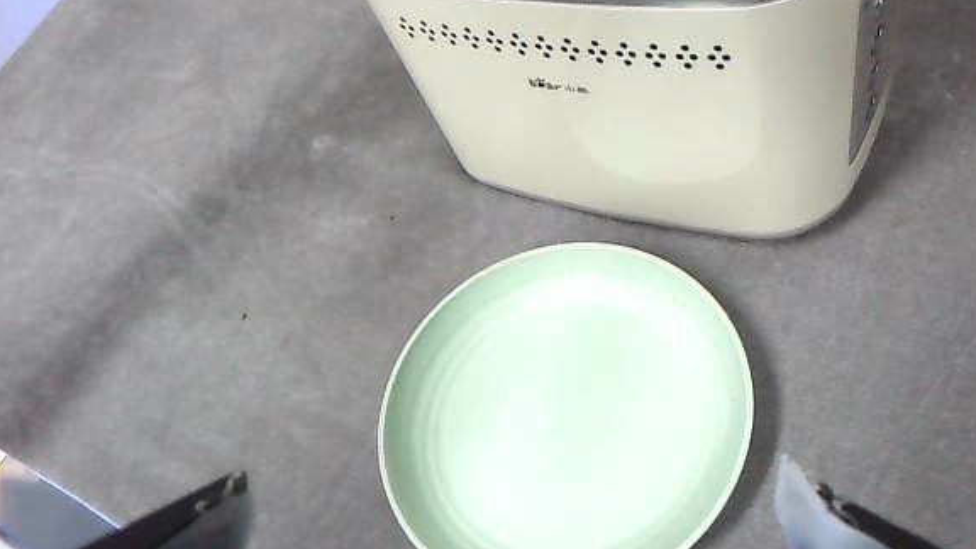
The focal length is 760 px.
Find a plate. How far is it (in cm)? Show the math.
Location: (565, 424)
Edges: (380, 424), (751, 424)
Span in pixels = 751 - 380 = 371 px
True span ≈ 19.7 cm
Distance = focal length · true span / span in pixels = 760 · 19.7 / 371 = 40.4 cm
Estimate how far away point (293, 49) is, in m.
0.65
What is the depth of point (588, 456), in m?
0.40
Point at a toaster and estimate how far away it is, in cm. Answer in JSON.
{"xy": [692, 83], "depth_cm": 32.7}
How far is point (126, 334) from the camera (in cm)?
55.3
